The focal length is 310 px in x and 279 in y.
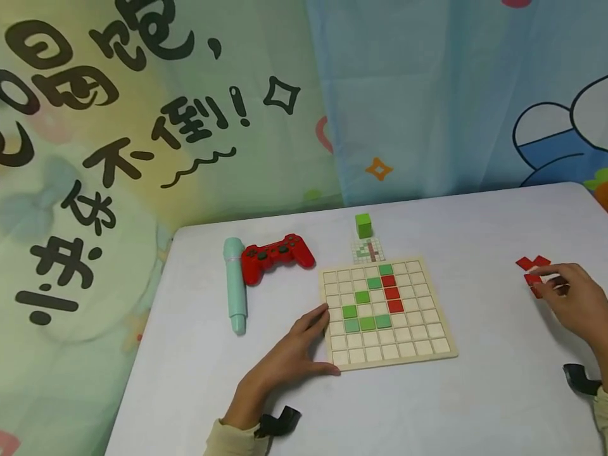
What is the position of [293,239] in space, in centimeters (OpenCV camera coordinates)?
(-2.2, 2.9, 68.1)

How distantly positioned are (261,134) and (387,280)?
1.353ft

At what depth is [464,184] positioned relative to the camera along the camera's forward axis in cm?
75.5

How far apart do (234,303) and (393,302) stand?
1.011 ft

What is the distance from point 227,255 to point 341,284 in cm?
25.4

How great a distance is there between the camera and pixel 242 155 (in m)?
0.686

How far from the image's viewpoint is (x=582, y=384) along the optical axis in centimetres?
42.1

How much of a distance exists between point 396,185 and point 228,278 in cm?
45.4

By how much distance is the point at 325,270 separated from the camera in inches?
25.85

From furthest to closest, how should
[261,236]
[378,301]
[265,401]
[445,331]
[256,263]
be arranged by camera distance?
1. [261,236]
2. [256,263]
3. [378,301]
4. [445,331]
5. [265,401]

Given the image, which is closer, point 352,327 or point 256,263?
point 352,327

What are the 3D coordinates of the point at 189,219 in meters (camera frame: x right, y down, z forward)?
(-0.288, -0.023, 0.815)

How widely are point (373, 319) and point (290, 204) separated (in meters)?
0.385

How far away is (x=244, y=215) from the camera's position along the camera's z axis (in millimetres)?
832

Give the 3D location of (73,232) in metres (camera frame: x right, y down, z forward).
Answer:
(-0.362, 0.008, 0.523)

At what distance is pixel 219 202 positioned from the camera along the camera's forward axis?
2.598ft

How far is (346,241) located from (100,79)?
529mm

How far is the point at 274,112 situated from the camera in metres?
0.590

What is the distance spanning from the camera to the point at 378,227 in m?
0.705

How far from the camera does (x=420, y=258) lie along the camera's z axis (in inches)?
24.63

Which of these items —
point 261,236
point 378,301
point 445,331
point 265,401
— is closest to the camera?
point 265,401

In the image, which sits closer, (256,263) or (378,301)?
(378,301)

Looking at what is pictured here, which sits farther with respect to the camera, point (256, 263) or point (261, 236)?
point (261, 236)
